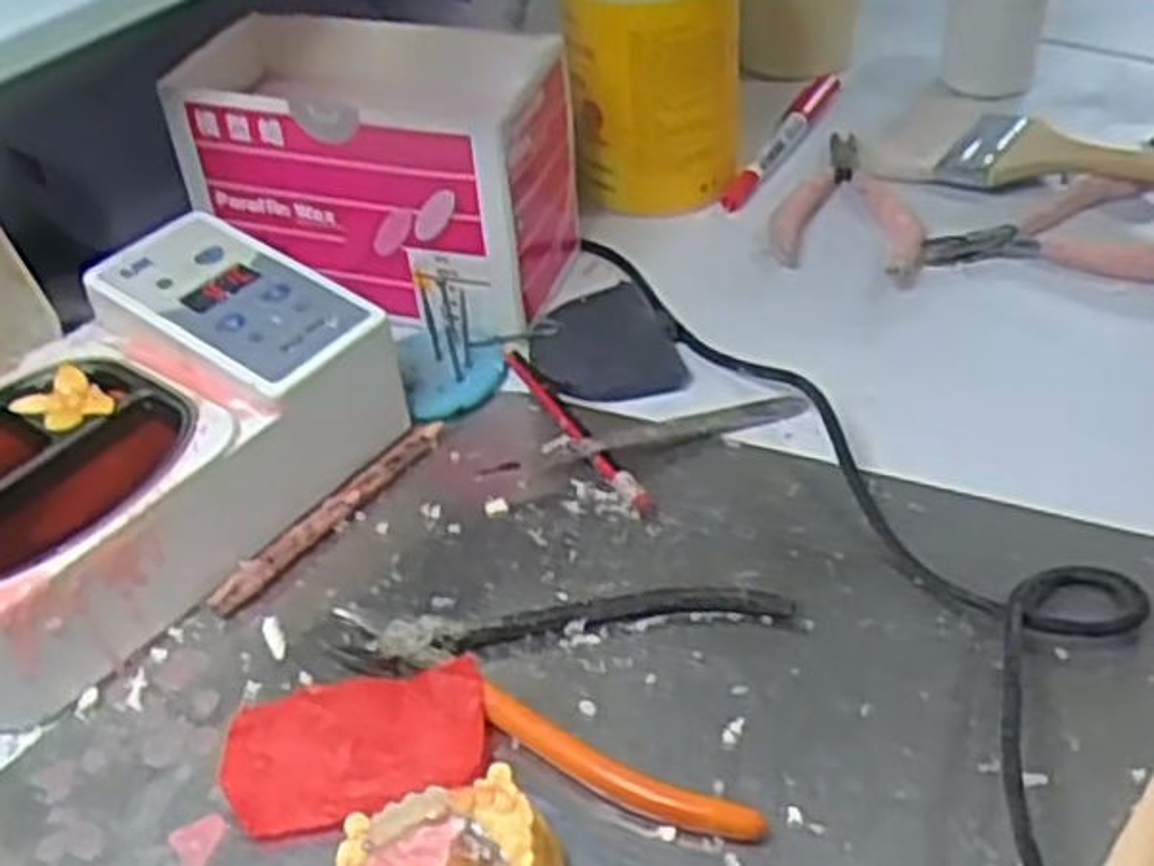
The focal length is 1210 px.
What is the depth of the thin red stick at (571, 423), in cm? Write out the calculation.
Opposite edges: (506, 355), (650, 513)
Real size across the view ~ 8.5 cm
Size in pixels = sqrt((650 - 506)**2 + (513 - 355)**2) = 214 px
Depth = focal length * real size / size in pixels = 1210 * 8.5 / 214 = 48.1 cm
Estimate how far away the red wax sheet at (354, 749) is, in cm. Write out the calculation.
Opposite edges: (219, 776), (487, 726)
Real size across the view ~ 8.4 cm
Size in pixels = sqrt((487 - 219)**2 + (776 - 726)**2) = 273 px
Depth = focal length * real size / size in pixels = 1210 * 8.4 / 273 = 37.2 cm
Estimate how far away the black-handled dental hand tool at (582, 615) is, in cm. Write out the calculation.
Opposite edges: (331, 647), (798, 615)
Real size across the view ~ 15.6 cm
Size in pixels = sqrt((798 - 331)**2 + (647 - 615)**2) = 468 px
Depth = focal length * real size / size in pixels = 1210 * 15.6 / 468 = 40.3 cm
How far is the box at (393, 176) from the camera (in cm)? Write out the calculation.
Opposite edges: (180, 173), (575, 173)
Real size across the view ~ 17.7 cm
Size in pixels = 575 - 180 = 395 px
Depth = focal length * real size / size in pixels = 1210 * 17.7 / 395 = 54.2 cm
